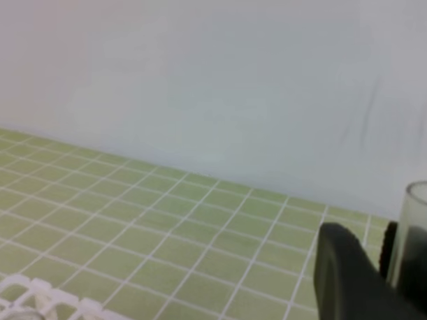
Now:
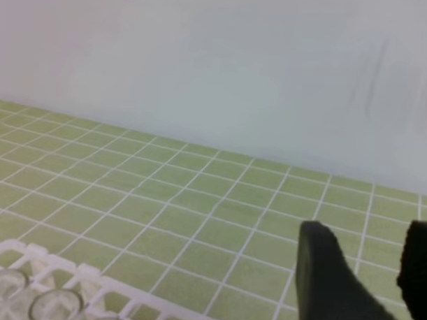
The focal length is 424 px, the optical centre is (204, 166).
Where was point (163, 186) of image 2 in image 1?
[164, 217]
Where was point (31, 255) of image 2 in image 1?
[35, 289]
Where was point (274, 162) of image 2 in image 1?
[272, 192]
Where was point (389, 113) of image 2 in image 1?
[383, 146]
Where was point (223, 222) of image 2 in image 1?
[222, 253]
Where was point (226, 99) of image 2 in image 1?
[225, 131]
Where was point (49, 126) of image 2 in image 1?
[52, 156]
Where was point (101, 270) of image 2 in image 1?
[103, 303]
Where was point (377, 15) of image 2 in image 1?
[368, 53]
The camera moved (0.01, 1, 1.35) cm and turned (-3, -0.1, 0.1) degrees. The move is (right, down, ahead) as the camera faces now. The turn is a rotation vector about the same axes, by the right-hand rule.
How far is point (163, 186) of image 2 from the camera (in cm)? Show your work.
In image 1: (164, 217)
Lens distortion: small
Without the rotation = (164, 217) rotated by (3, 0.1, -0.1) degrees = (165, 195)
Disparity in y = 195 − 186 = 9 px, too small to triangulate
Estimated depth ≈ 48.5 cm
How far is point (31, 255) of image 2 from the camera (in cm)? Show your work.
In image 1: (35, 289)
Lens distortion: small
Without the rotation = (35, 289) rotated by (3, 0.1, -0.1) degrees = (38, 265)
Disparity in y = 265 − 255 = 10 px
Pixels from centre = 265 − 166 = 99 px
Depth = (focal length × move down − pixels from centre × move ahead) ÷ disparity = (424 × 1 − 99 × 1.35) ÷ 10 = (424 − 133.65) ÷ 10 = 290.35 ÷ 10 = 29.0 cm
